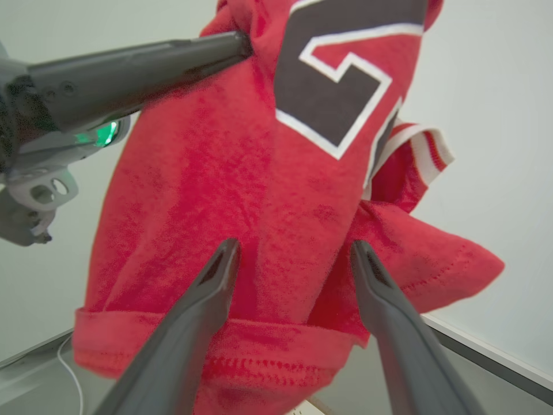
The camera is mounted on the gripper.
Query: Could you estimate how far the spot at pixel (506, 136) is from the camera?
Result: 47.2cm
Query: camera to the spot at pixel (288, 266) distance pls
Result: 9.1cm
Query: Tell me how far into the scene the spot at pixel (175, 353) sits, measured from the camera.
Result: 6.3cm
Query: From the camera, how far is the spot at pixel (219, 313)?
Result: 8.5cm
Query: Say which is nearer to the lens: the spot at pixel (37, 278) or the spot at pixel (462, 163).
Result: the spot at pixel (462, 163)
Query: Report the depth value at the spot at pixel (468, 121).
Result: 51.8cm
